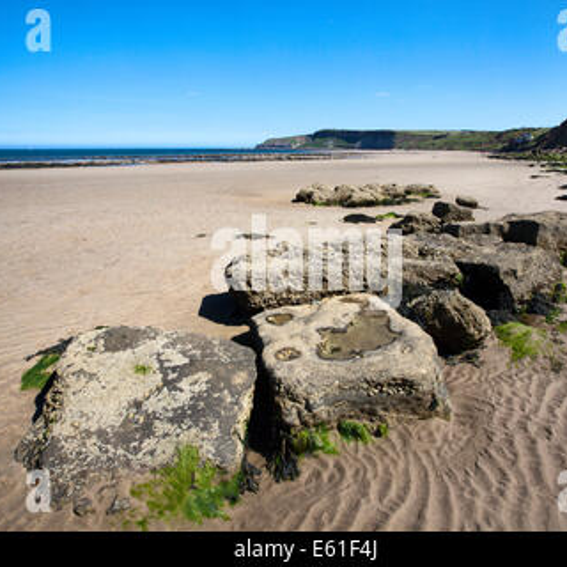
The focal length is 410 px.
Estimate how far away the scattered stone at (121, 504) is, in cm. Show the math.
Edge pixels: (108, 507), (131, 507)
Real size: about 19.9 cm
Size in pixels = 131 - 108 = 23 px
Distance from the camera = focal length * real size / size in pixels = 410 * 19.9 / 23 = 354.7 cm
